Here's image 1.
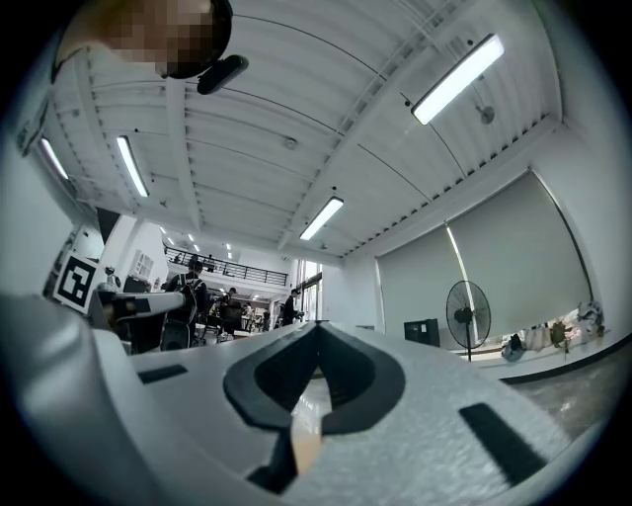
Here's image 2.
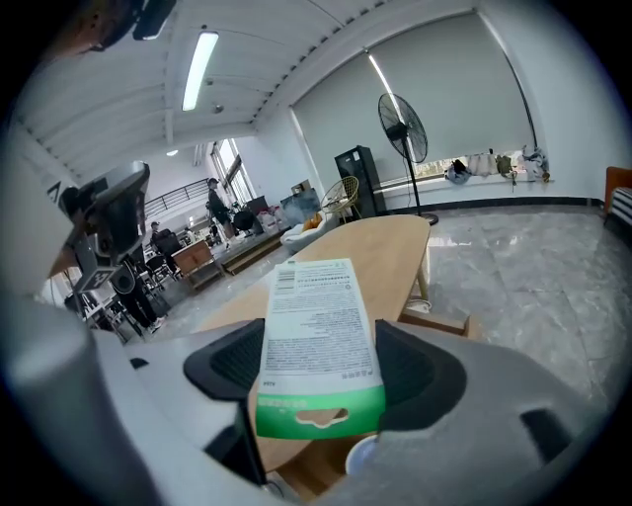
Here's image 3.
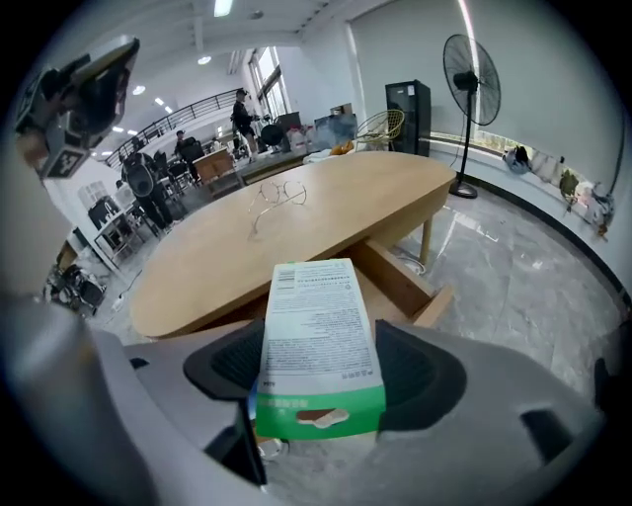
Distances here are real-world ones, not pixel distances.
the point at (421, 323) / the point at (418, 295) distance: 0.2 ft
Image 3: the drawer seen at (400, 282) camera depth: 0.6 ft
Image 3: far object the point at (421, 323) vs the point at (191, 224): the point at (191, 224)
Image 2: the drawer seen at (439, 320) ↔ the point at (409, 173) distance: 7.5 ft
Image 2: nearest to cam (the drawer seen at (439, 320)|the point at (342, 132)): the drawer seen at (439, 320)
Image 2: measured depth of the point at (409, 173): 5.9 ft
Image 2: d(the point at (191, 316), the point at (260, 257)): 4.7 ft
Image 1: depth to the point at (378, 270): 11.0 ft
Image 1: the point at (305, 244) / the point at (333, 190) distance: 6.0 ft
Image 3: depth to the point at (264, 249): 0.6 ft
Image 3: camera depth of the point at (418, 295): 0.6 ft
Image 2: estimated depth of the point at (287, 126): 7.8 ft
